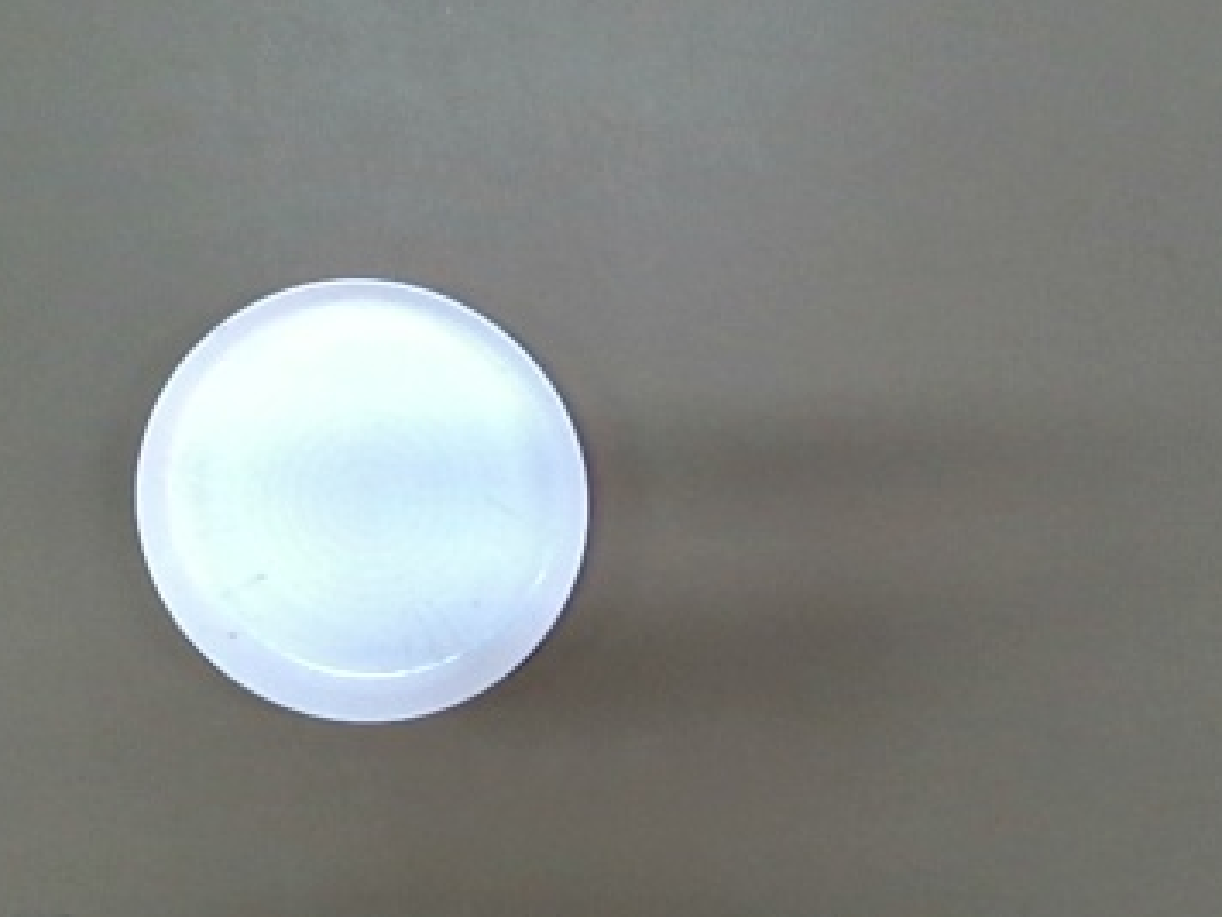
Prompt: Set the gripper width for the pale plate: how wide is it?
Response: 18.5 cm.

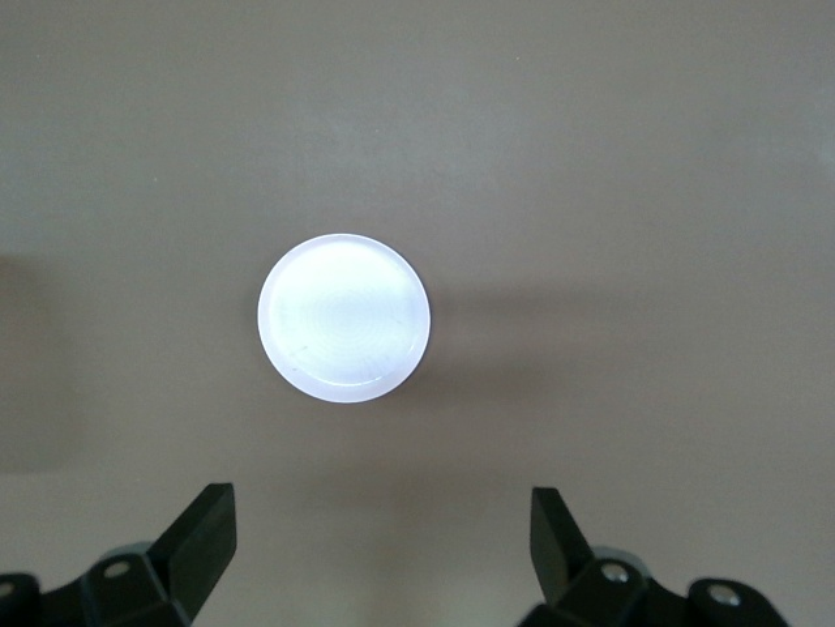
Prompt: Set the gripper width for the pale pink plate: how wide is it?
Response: 18.6 cm.

